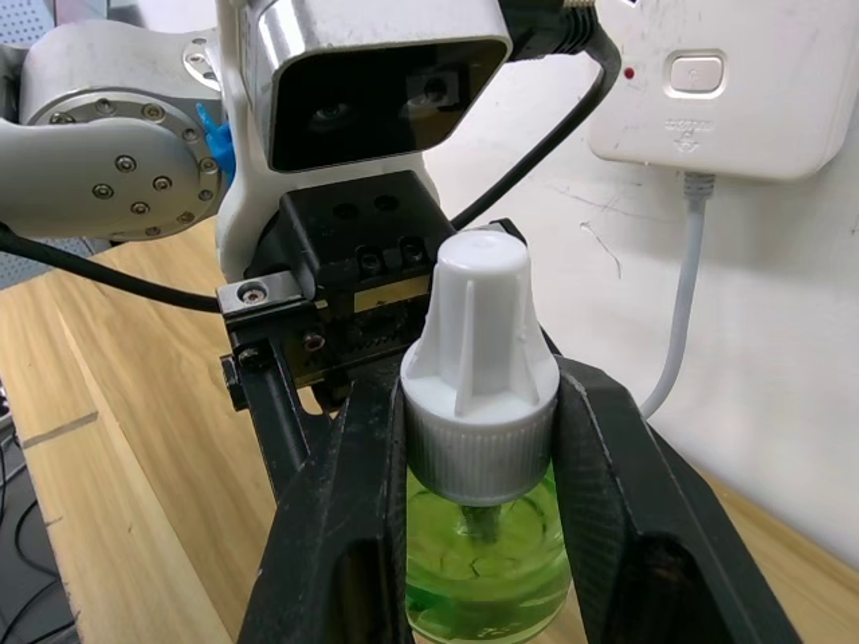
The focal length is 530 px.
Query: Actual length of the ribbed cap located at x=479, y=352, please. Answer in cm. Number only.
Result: 4
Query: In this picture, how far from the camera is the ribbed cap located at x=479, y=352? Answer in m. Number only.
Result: 0.08
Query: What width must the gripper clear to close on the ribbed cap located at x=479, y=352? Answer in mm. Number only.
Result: 24
